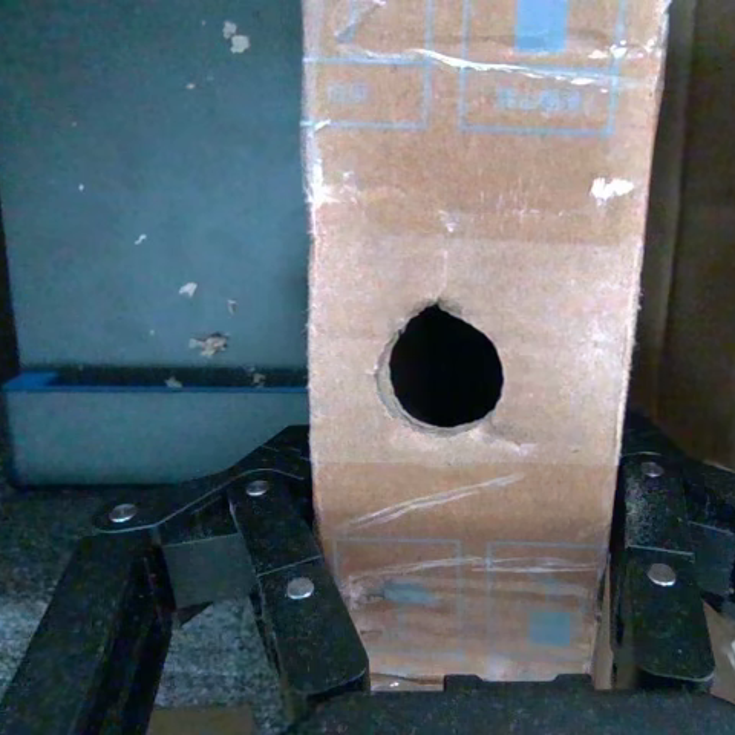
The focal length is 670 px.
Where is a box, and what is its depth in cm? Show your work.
Location: (469, 184)
Edge pixels: (310, 344), (633, 344)
Size in the image = 633 - 310 = 323 px
Physical size: about 5.0 cm
Depth = focal length * physical size / size in the image = 670 * 5.0 / 323 = 10.4 cm
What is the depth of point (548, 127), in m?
0.094
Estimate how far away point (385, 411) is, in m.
0.107
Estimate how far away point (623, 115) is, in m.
0.094
